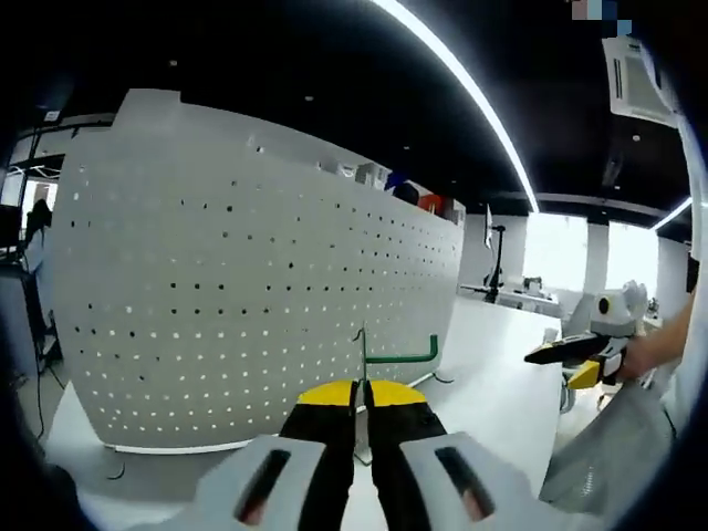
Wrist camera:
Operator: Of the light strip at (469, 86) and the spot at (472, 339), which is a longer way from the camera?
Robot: light strip at (469, 86)
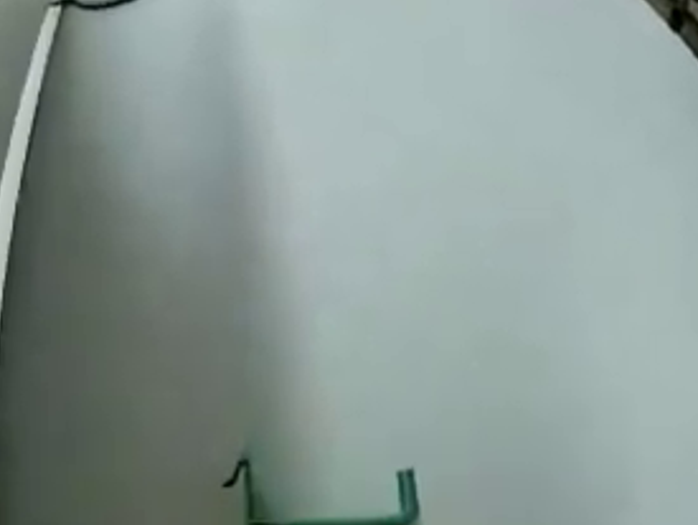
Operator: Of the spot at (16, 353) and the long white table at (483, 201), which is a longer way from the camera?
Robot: long white table at (483, 201)
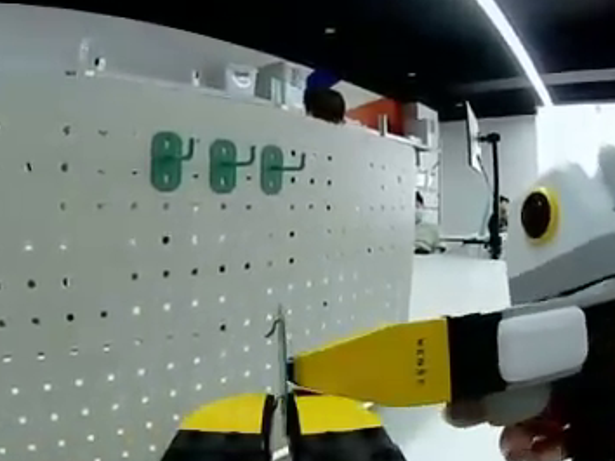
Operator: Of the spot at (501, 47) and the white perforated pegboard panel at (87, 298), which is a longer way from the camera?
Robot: spot at (501, 47)
